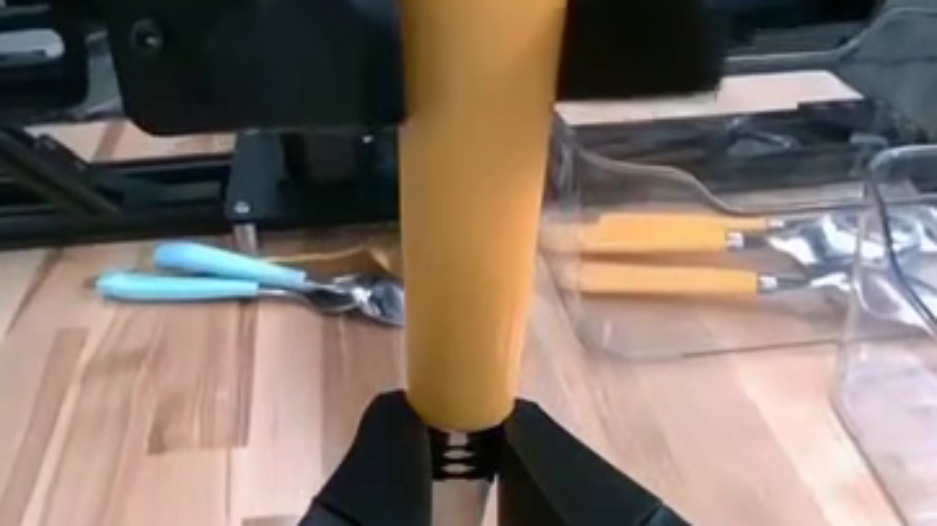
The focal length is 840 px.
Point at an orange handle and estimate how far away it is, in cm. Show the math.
Location: (604, 278)
Edge pixels: (560, 276), (756, 285)
Apparent span = √((756 − 560)² + (285 − 276)²) = 196 px
Actual span ≈ 9.7 cm
Distance = focal length × actual span ÷ apparent span = 840 × 9.7 ÷ 196 = 41.6 cm
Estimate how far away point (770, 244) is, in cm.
43.2
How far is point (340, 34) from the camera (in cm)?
7.0
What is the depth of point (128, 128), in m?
0.64
